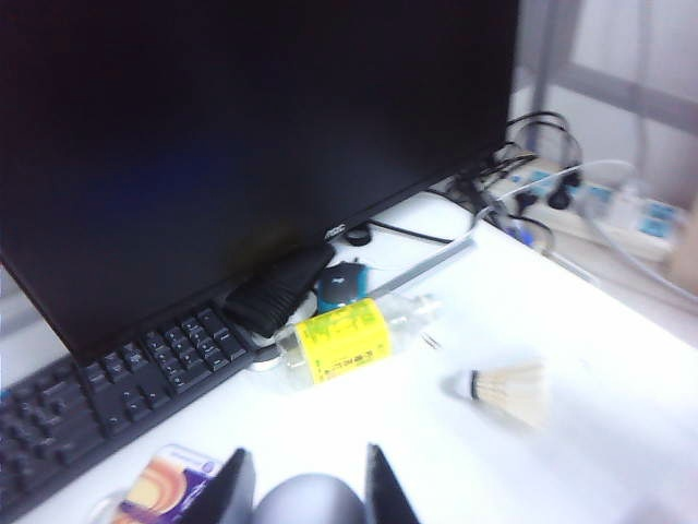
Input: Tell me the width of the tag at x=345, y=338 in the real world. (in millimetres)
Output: 84 mm
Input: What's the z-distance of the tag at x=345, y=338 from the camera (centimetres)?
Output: 47.5 cm
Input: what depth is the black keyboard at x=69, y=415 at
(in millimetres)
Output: 469 mm
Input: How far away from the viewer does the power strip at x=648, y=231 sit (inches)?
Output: 26.2 in
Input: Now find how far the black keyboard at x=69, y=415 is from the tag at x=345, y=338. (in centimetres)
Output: 26.9 cm
